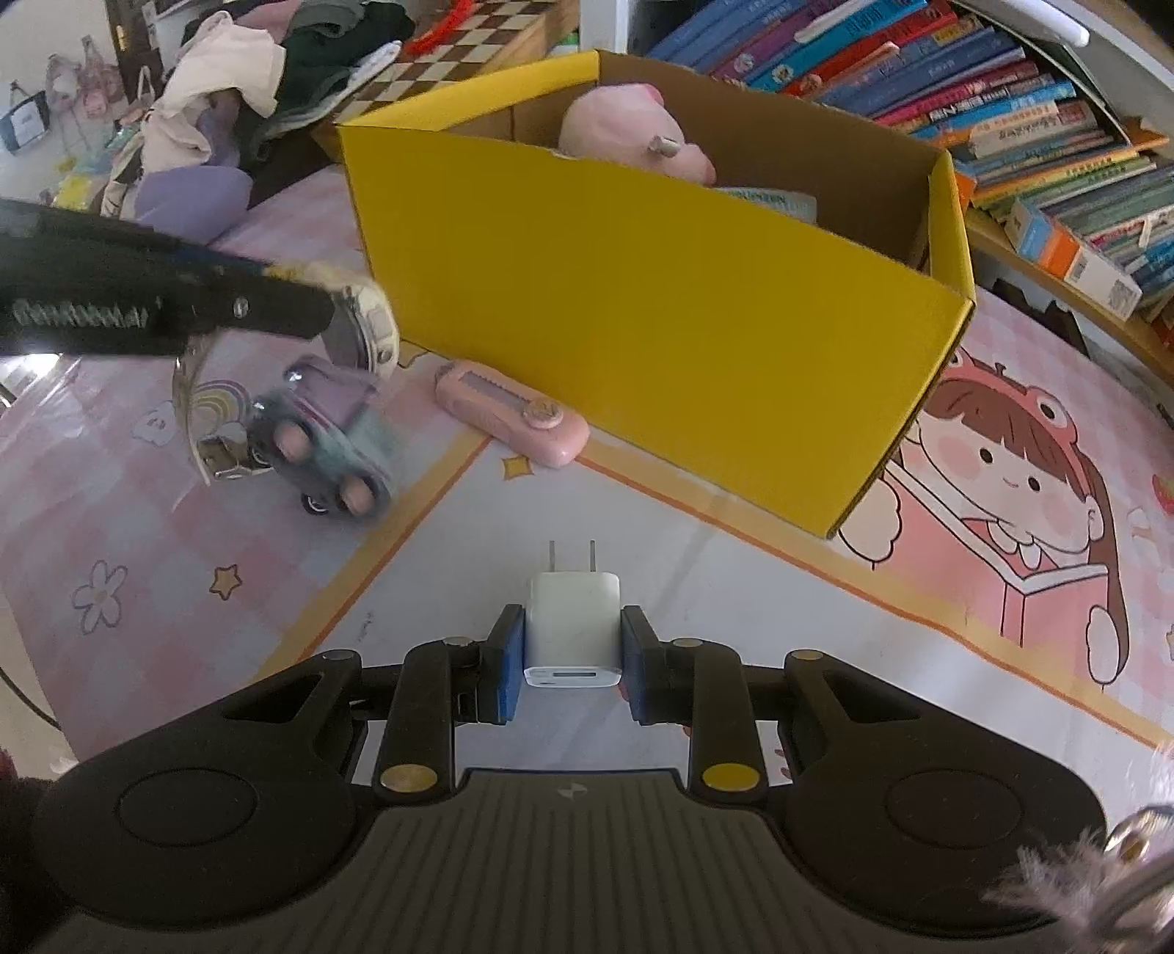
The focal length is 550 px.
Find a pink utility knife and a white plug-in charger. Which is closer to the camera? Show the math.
Pink utility knife: pixel (514, 419), depth ≈ 21.7 cm
White plug-in charger: pixel (574, 624), depth ≈ 13.5 cm
Comparison: 13.5 < 21.7
Closer to the camera: white plug-in charger
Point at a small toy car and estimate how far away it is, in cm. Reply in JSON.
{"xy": [331, 441], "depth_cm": 17.0}
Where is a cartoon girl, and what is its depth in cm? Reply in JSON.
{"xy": [1028, 470], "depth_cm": 22.6}
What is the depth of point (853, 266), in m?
0.12
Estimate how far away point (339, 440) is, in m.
0.17
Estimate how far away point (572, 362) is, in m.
0.21
